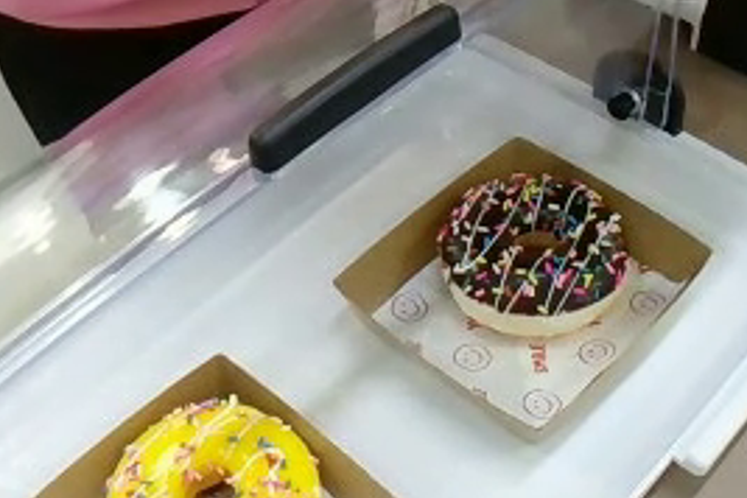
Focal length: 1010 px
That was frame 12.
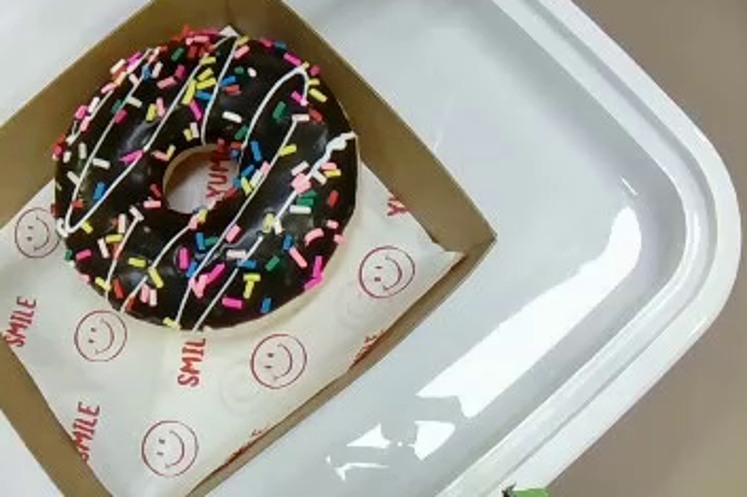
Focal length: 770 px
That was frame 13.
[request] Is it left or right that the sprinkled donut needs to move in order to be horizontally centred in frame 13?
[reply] right
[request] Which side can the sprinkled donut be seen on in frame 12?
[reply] right
